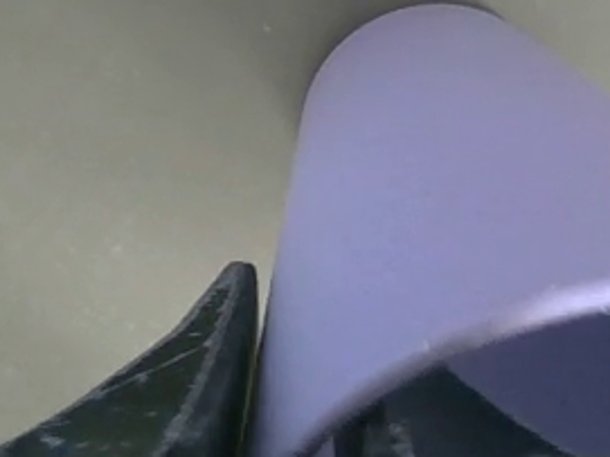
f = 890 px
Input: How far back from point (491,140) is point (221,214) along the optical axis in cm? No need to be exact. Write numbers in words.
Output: ten centimetres
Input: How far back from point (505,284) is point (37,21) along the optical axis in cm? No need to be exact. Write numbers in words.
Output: eleven centimetres
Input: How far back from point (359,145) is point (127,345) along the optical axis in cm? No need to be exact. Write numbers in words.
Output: ten centimetres
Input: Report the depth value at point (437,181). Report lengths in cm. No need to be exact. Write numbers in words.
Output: eleven centimetres
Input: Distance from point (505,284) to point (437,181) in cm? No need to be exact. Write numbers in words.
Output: three centimetres
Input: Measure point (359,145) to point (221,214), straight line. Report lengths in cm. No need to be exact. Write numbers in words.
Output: nine centimetres
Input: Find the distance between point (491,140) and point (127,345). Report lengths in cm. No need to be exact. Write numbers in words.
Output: fourteen centimetres
